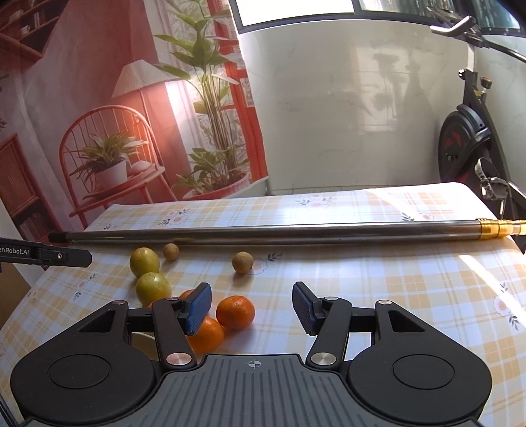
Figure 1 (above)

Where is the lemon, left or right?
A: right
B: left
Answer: B
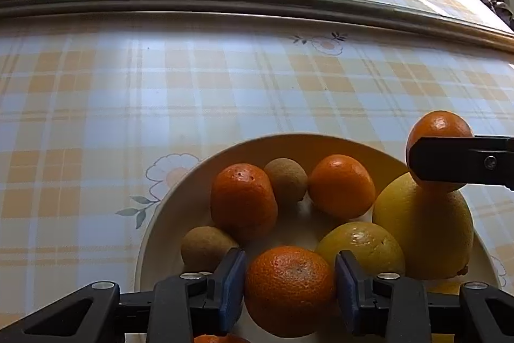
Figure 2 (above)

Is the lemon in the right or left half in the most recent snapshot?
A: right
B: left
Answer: A
